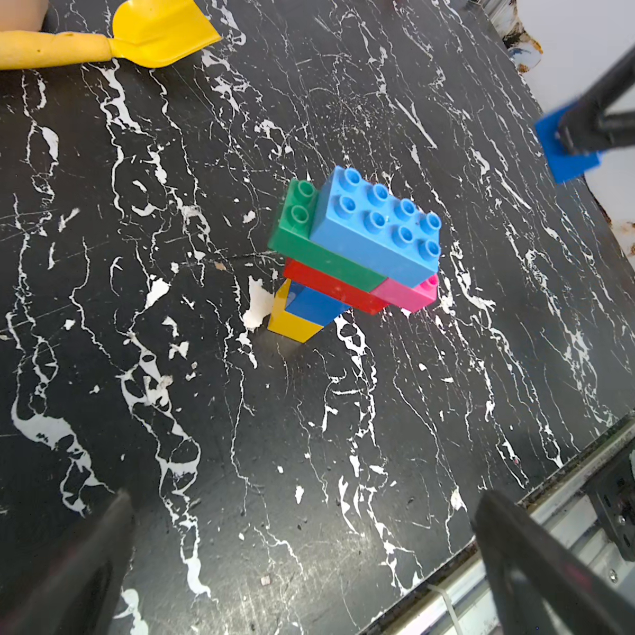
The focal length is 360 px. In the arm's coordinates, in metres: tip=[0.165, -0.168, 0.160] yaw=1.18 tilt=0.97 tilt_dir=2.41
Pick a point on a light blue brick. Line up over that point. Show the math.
Light blue brick: pixel (378, 226)
Spot straight below the gripper: (205, 493)
Offset right in the picture ~ 0.041 m
Offset up in the picture ~ 0.107 m
Picture right, in the arm's axes = (cos(yaw), sin(yaw)) = (cos(1.18), sin(1.18)) = (0.381, 0.925)
Picture up, in the arm's axes = (-sin(yaw), cos(yaw)) = (-0.925, 0.381)
Move = offset right * picture right + offset up * picture up = 0.041 * (0.381, 0.925) + 0.107 * (-0.925, 0.381) = (-0.083, 0.079) m
Target = tip + move = (0.165, -0.168) + (-0.083, 0.079) = (0.082, -0.089) m
Distance to move = sqrt((-0.083)**2 + 0.079**2) = 0.115 m
Lined up already (within 0.02 m)? 0.115 >= 0.02, so no
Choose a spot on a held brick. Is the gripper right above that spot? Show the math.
Held brick: pixel (570, 166)
Spot straight below the gripper: (205, 493)
Offset right in the picture ~ 0.126 m
Offset up in the picture ~ 0.135 m
Picture right, in the arm's axes = (cos(yaw), sin(yaw)) = (cos(1.18), sin(1.18)) = (0.381, 0.925)
Picture up, in the arm's axes = (-sin(yaw), cos(yaw)) = (-0.925, 0.381)
Move = offset right * picture right + offset up * picture up = 0.126 * (0.381, 0.925) + 0.135 * (-0.925, 0.381) = (-0.077, 0.168) m
Target = tip + move = (0.165, -0.168) + (-0.077, 0.168) = (0.088, 0.000) m
Distance to move = sqrt((-0.077)**2 + 0.168**2) = 0.185 m
Lined up (within 0.02 m)? 0.185 >= 0.02, so no
